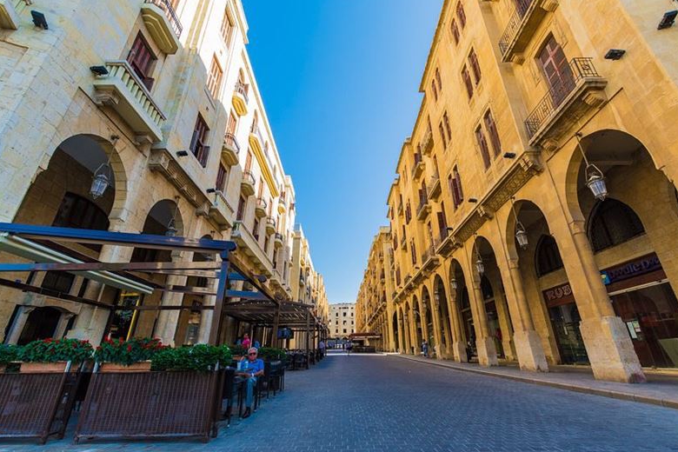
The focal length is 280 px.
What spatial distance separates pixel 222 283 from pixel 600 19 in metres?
12.9

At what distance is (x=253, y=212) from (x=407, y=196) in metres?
17.9

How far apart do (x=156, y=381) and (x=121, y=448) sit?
2.83ft

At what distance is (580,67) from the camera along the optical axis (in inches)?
364

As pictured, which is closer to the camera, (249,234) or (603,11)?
(603,11)

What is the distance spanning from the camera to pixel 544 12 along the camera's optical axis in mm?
10960

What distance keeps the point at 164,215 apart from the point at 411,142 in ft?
83.8

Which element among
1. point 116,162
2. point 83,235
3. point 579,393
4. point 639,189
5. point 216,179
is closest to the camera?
point 83,235

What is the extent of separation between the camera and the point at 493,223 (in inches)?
560

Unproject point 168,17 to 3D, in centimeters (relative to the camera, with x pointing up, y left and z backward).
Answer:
(821, 674, -1126)

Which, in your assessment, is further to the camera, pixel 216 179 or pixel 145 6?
pixel 216 179

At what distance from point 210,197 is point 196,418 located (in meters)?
10.9

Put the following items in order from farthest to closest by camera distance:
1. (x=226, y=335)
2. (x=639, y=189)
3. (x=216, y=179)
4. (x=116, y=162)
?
1. (x=226, y=335)
2. (x=216, y=179)
3. (x=639, y=189)
4. (x=116, y=162)

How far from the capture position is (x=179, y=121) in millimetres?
11452

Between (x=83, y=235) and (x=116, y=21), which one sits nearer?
(x=83, y=235)

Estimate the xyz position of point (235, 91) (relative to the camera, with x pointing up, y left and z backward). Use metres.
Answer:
(8.51, 6.53, -18.07)

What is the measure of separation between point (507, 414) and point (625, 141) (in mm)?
10287

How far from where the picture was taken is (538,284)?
1589cm

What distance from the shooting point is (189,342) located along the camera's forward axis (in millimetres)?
15320

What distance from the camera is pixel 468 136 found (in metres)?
17.1

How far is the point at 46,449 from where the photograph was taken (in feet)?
12.9

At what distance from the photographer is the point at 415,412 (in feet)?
19.9

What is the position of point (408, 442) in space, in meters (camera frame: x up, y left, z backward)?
(-3.22, -1.04, -4.25)
